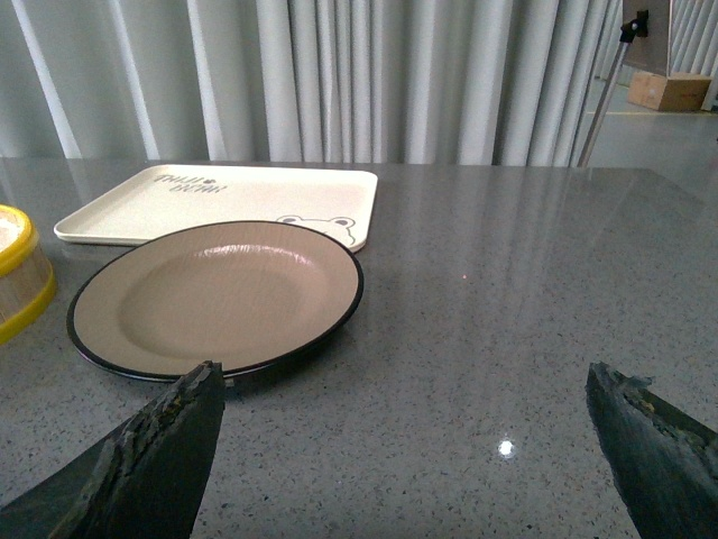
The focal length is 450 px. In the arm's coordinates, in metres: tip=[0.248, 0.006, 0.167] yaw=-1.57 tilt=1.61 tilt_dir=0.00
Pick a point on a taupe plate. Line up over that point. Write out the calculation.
Taupe plate: at (242, 294)
Going straight down, the gripper lands: below the image
Offset right in the image ≈ -0.114 m
Offset up in the image ≈ 0.259 m
Image right, in the arm's axes = (cos(yaw), sin(yaw)) = (cos(-1.57), sin(-1.57)) = (0.001, -1.000)
Image up, in the arm's axes = (-sin(yaw), cos(yaw)) = (1.000, 0.001)
Move = offset right · image right + offset up · image up = -0.114 · (0.001, -1.000) + 0.259 · (1.000, 0.001) = (0.259, 0.114) m
Target = tip + move = (0.248, 0.006) + (0.259, 0.114) = (0.507, 0.120) m
Distance to move = √(0.259² + 0.114²) = 0.283 m
Lined up already (within 0.02 m)? 0.283 ≥ 0.02, so no
